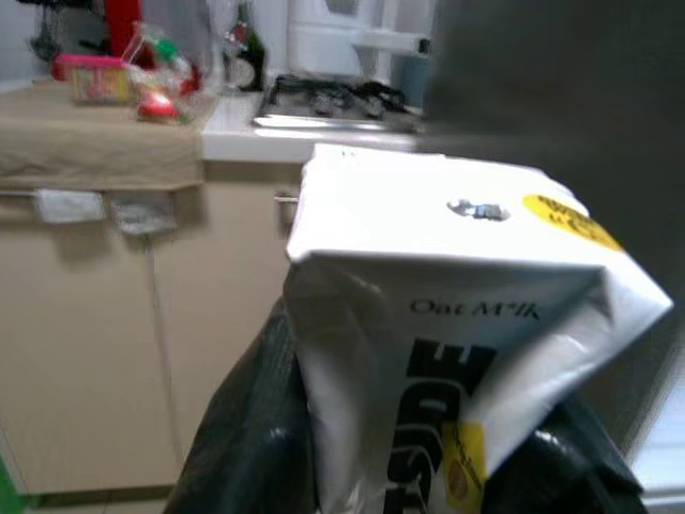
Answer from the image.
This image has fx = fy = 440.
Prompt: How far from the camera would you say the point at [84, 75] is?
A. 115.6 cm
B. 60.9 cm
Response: B

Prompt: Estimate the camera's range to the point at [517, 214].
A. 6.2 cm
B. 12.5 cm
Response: A

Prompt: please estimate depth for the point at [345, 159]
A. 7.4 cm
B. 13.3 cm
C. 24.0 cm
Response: A

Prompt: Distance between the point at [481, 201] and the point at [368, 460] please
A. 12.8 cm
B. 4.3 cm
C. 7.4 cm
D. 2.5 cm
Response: B

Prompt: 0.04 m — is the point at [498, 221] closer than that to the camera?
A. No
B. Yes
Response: A

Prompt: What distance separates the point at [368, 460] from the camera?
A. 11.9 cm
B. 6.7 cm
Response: B

